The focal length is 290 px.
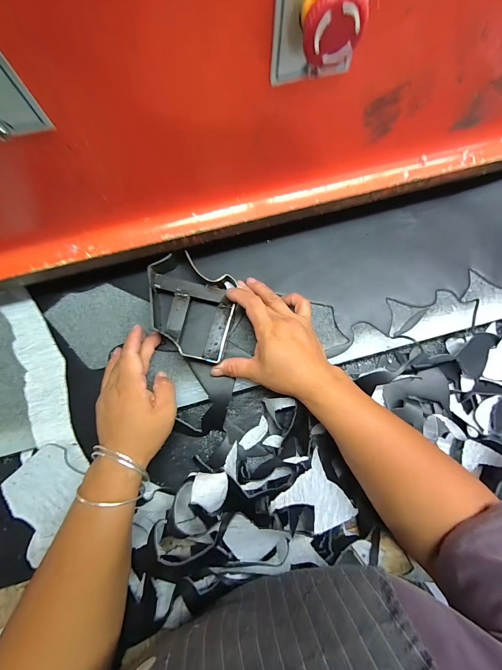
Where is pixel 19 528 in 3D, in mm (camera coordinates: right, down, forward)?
(-267, 224, 348)

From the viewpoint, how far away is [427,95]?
0.849 feet

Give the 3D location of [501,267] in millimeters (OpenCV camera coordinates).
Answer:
(348, -93, 396)

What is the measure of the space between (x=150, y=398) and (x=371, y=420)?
9.12 inches

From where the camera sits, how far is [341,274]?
0.391m

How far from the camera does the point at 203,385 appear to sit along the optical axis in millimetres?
361

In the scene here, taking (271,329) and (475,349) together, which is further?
(475,349)

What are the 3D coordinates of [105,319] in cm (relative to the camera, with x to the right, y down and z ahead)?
(-18.4, -2.0, 37.8)

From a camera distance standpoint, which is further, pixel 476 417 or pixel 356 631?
pixel 476 417

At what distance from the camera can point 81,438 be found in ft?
1.149

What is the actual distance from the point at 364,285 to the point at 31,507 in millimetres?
487

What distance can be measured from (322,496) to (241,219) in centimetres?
31.8

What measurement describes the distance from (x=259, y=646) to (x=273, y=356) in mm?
214

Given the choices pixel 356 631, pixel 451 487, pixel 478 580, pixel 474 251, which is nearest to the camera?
pixel 356 631

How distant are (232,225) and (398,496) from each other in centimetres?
32.4

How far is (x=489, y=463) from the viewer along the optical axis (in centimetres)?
33.1

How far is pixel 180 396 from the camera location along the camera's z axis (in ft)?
1.186

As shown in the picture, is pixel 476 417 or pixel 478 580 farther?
pixel 476 417

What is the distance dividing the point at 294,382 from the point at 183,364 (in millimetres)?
143

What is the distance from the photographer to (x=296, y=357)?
309mm

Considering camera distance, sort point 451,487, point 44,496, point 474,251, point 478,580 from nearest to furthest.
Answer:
point 478,580 → point 451,487 → point 44,496 → point 474,251

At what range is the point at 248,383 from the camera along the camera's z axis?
362mm

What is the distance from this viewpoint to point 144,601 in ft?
0.988
